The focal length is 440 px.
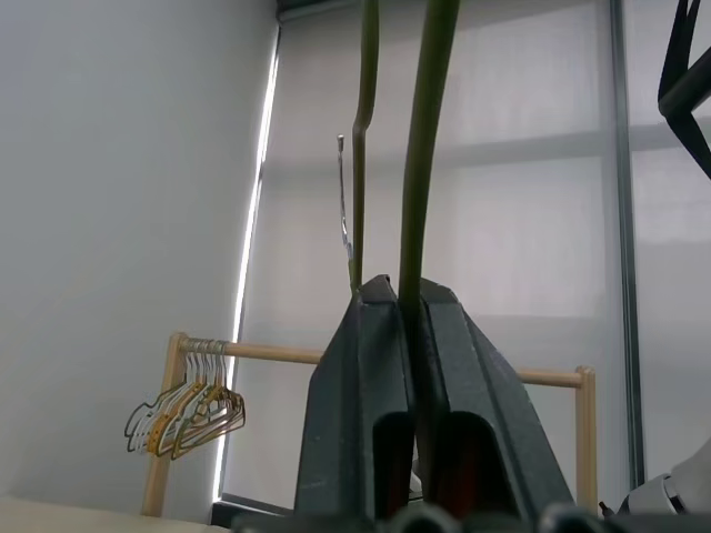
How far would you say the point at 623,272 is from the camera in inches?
45.21

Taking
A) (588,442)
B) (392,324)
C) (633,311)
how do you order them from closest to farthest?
(392,324), (588,442), (633,311)

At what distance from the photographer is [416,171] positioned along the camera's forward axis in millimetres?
69

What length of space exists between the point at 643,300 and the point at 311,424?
130.3cm

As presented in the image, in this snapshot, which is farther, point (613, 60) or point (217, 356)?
point (613, 60)

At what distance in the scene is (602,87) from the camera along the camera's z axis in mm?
1258

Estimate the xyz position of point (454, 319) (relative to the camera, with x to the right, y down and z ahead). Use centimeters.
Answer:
(1.7, 0.9, 7.4)

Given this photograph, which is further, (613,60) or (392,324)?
(613,60)

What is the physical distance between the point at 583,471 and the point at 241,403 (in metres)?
0.646

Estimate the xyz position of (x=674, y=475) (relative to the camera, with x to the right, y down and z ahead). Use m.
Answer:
(0.251, 0.164, 0.338)

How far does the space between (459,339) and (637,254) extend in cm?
129.9

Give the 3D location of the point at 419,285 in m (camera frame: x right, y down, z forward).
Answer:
(0.012, 0.003, 0.079)

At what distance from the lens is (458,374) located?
2.57 inches

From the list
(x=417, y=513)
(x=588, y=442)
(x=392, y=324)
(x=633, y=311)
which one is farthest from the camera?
(x=633, y=311)

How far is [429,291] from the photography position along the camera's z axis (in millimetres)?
80

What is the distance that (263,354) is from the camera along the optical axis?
843 millimetres

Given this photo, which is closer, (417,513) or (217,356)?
(417,513)

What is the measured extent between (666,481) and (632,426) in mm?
888

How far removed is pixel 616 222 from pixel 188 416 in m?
1.164

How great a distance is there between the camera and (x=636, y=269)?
1140mm

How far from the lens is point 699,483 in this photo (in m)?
0.312

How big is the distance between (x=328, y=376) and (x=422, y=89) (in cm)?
4.5

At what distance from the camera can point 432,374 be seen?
0.215ft
